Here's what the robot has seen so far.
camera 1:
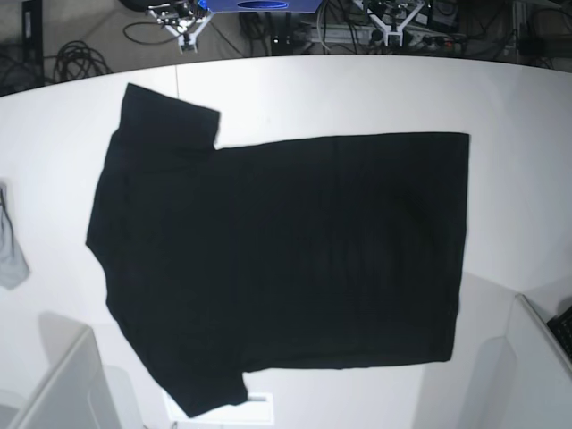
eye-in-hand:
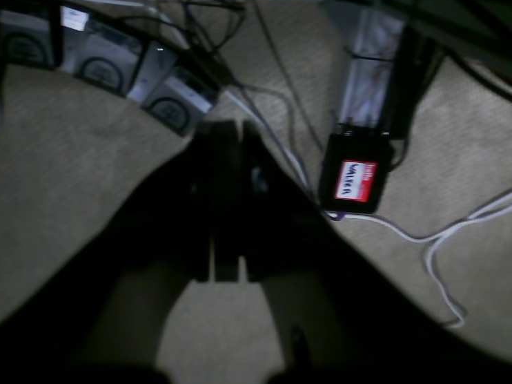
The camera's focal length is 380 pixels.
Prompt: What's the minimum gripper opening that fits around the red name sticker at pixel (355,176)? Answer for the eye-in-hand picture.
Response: 2.2 in

